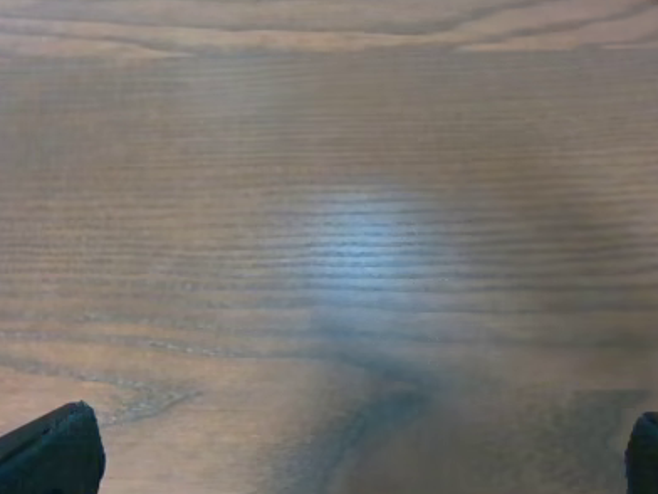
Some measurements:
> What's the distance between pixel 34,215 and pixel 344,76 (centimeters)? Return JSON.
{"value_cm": 16}
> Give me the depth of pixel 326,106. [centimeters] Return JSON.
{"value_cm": 27}
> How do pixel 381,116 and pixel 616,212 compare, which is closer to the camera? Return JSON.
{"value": "pixel 616,212"}
